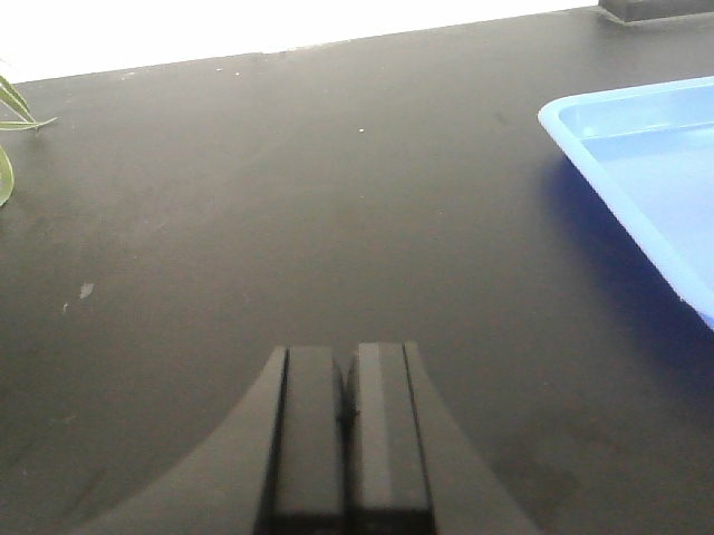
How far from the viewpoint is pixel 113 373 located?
0.30 meters

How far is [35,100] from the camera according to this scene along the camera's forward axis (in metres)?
0.69

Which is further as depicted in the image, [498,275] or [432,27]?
[432,27]

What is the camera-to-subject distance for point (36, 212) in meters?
0.46

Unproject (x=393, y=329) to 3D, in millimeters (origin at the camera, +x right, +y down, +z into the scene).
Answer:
(25, 47, 296)

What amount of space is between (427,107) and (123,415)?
38.2 cm

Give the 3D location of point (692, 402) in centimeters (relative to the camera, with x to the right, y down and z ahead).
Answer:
(14.9, 6.9, 23.9)

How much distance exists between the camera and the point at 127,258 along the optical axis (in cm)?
38.5

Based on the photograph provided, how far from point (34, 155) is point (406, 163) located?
0.38 m

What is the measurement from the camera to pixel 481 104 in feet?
1.70

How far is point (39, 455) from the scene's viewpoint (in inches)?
10.26

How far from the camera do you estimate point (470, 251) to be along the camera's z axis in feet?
1.12

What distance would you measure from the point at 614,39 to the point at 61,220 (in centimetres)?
58.6

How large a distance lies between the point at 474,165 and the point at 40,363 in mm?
321

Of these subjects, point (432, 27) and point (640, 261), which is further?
point (432, 27)

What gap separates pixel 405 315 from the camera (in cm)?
30.4

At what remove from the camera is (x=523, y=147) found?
0.44 meters

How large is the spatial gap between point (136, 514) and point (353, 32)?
0.75 meters

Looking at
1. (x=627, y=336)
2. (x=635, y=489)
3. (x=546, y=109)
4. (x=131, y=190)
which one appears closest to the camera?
(x=635, y=489)

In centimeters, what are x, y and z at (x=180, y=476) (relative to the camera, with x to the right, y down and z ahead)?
(-2.2, 3.0, 7.1)

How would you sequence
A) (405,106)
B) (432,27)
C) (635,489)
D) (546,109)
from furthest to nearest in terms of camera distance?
(432,27) > (405,106) > (546,109) > (635,489)

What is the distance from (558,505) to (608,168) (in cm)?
26.0

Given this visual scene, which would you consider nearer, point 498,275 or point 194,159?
point 498,275
